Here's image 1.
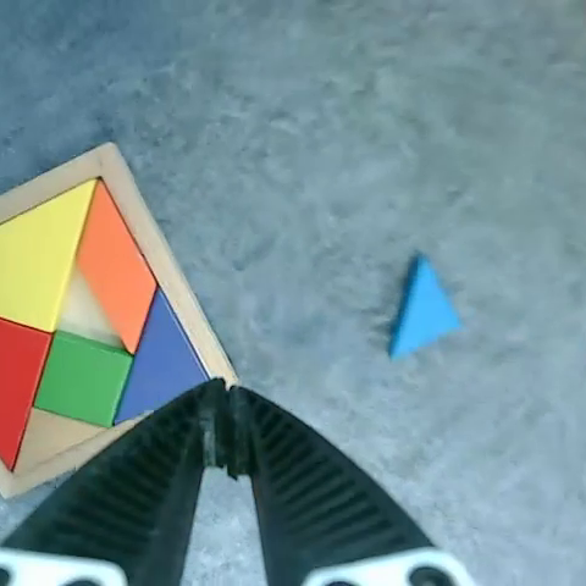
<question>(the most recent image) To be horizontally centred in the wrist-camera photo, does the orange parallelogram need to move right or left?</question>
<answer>Right.</answer>
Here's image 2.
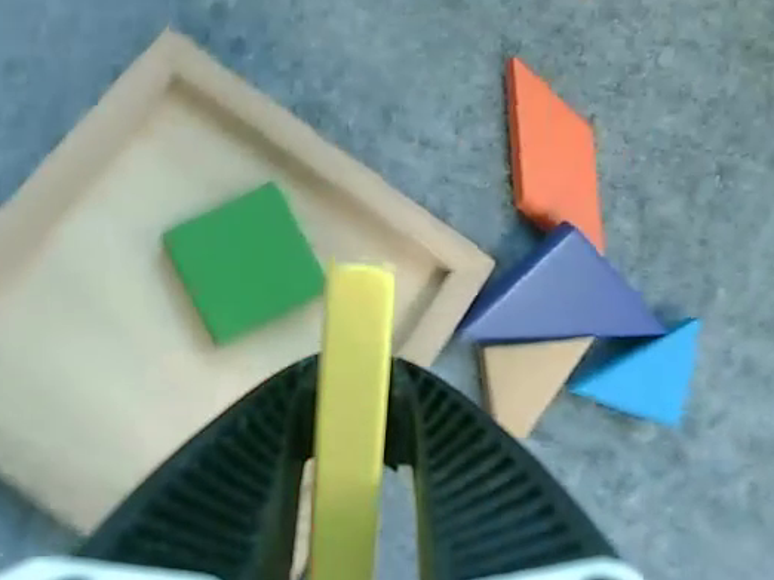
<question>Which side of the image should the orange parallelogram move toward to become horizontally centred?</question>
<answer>Left.</answer>
